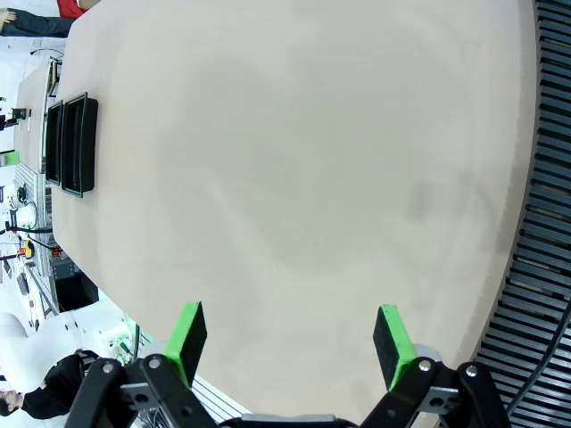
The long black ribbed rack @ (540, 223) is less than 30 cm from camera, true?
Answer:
Yes
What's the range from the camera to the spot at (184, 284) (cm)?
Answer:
Approximately 38.1 cm
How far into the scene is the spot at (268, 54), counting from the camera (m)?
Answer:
Approximately 0.271 m
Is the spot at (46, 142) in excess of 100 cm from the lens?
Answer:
No
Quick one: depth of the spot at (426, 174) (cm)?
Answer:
Approximately 21.2 cm
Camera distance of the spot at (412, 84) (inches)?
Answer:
Approximately 8.1 in
